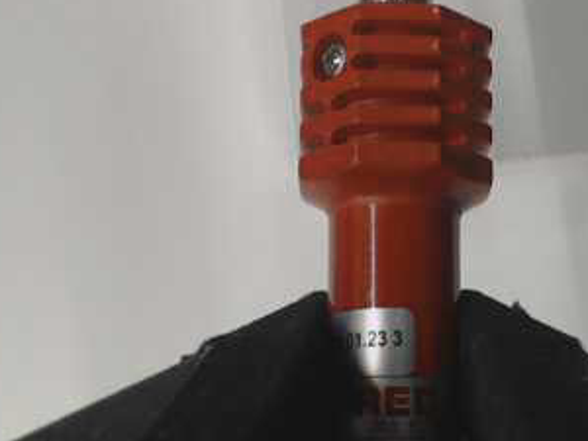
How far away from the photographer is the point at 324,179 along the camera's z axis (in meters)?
0.154

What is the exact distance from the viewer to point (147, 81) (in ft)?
0.772

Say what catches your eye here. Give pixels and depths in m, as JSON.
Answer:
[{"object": "soldering iron", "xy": [392, 134], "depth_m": 0.152}]

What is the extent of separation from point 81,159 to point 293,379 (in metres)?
0.124

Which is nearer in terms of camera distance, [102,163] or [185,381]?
[185,381]

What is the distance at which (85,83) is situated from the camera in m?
0.235

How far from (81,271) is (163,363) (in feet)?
0.073

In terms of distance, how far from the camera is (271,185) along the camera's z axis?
23.4cm

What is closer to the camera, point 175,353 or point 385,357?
point 385,357

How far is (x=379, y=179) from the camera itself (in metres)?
0.151

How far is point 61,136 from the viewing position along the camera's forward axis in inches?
9.25

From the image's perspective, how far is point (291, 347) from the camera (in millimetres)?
125

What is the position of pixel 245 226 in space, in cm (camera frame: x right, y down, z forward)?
(-0.9, 0.1, 23.3)

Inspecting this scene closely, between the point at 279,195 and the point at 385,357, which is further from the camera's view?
the point at 279,195

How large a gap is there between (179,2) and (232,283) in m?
0.052

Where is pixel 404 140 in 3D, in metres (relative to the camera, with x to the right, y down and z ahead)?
(0.013, -0.010, 0.152)

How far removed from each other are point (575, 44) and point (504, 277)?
0.044 meters

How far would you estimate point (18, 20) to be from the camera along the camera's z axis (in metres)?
0.236
